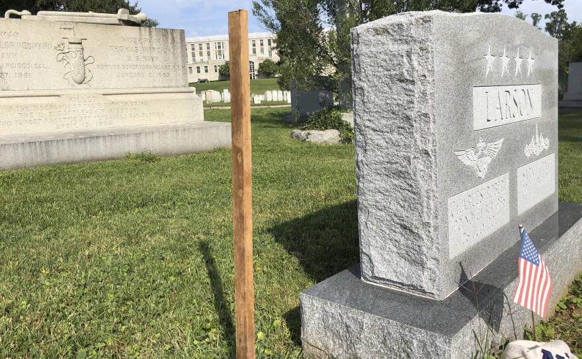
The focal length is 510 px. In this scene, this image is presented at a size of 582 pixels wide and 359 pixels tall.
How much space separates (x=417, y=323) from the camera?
214 cm

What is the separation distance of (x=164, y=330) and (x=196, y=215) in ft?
7.52

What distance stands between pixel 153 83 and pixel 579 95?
18668 millimetres

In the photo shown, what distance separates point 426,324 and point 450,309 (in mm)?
207

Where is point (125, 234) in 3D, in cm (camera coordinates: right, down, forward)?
(-141, 47, 432)

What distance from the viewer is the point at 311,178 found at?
671cm

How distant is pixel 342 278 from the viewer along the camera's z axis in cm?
270

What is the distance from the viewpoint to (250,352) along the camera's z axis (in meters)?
2.02

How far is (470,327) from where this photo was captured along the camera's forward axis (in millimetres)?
2152

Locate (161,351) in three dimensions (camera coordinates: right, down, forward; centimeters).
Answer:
(-64, 85, 251)

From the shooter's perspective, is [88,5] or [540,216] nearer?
[540,216]

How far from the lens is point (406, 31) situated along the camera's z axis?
225 cm

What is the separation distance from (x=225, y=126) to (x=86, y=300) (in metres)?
6.81

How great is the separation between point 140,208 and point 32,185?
6.68 feet

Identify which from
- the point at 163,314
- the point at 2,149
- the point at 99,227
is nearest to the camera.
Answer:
the point at 163,314

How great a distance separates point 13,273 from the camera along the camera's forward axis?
11.3ft

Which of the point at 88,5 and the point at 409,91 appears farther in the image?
the point at 88,5

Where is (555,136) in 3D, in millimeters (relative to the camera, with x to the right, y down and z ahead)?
(2152, -347, 4121)

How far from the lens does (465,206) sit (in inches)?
102

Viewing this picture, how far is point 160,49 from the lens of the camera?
9.38 meters

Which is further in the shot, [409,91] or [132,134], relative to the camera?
[132,134]

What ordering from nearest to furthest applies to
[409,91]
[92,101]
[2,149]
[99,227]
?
[409,91]
[99,227]
[2,149]
[92,101]

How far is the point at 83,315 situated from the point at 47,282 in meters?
0.60
